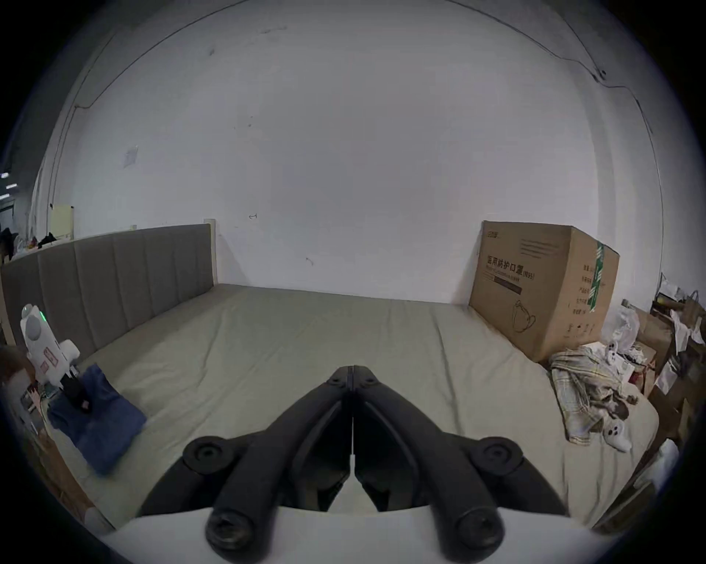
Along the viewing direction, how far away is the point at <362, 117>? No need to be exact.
Somewhere near 34 in.
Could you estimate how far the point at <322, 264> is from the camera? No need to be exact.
About 42 in from the camera.
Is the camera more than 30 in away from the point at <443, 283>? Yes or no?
yes
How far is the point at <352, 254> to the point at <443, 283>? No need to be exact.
20 in or so.
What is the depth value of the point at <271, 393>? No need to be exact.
Looks like 15 in.
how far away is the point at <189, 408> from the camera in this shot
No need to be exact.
I'd say 11 in.
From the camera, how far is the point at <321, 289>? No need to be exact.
Depth: 43 in.
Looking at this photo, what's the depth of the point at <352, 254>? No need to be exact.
Around 41 in.
